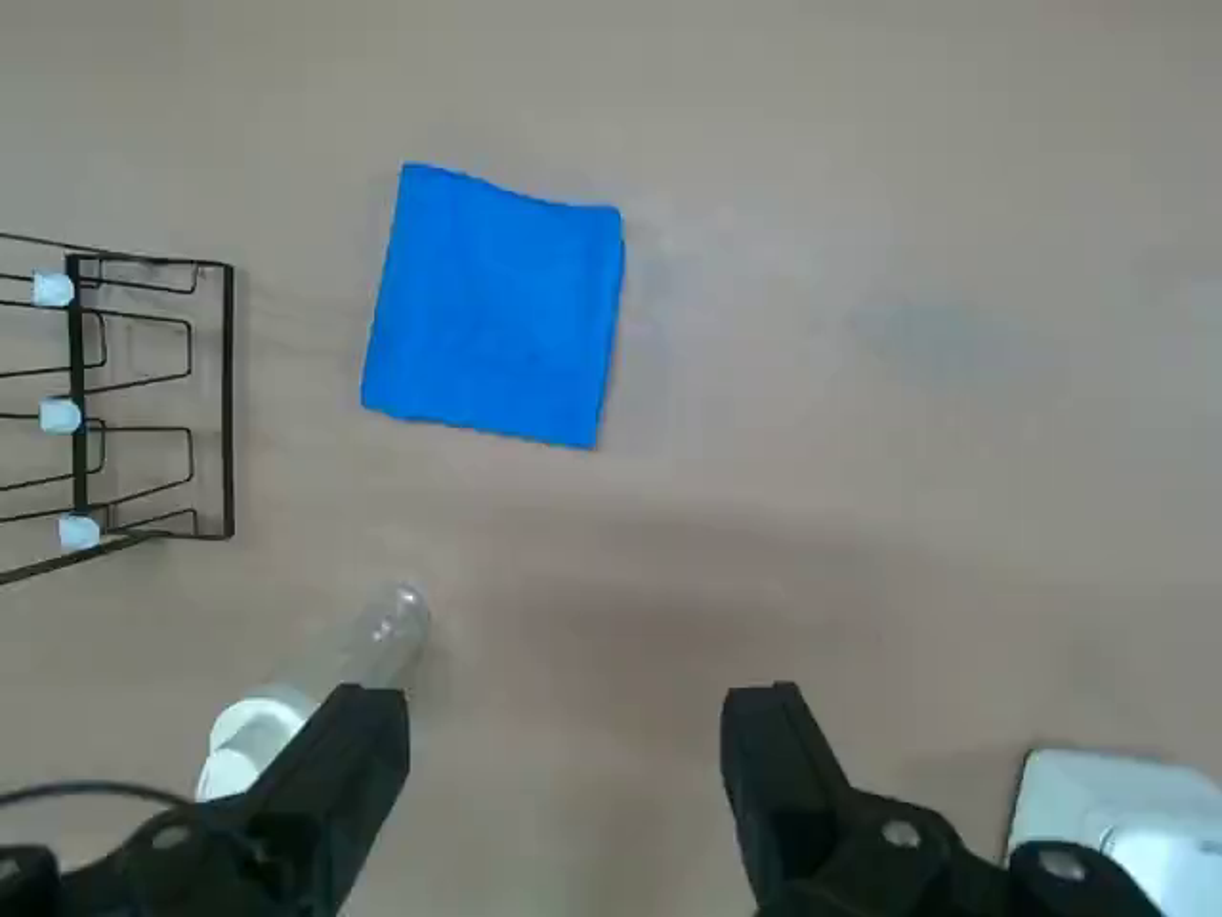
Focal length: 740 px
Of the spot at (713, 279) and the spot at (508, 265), the spot at (508, 265) is higher.
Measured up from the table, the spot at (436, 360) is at 3.1 cm.
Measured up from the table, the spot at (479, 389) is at 3.0 cm.
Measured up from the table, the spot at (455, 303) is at 3.1 cm.
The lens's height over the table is 59.7 cm.
